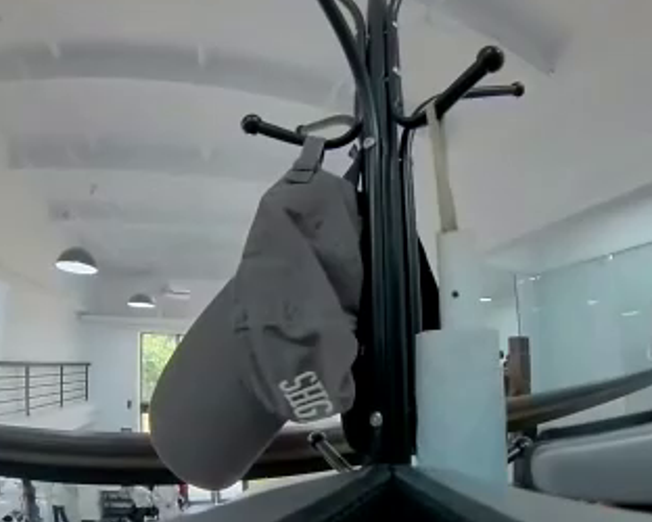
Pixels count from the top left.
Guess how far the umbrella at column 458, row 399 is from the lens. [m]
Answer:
0.17 m
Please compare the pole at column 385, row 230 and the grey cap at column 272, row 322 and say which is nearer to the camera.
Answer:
The grey cap
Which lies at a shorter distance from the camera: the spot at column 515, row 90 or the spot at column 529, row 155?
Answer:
The spot at column 515, row 90
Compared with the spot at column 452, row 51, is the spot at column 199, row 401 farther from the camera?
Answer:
No
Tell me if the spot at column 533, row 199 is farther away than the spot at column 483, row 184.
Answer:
No
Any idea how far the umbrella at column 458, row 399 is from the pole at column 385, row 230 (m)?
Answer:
0.15 m
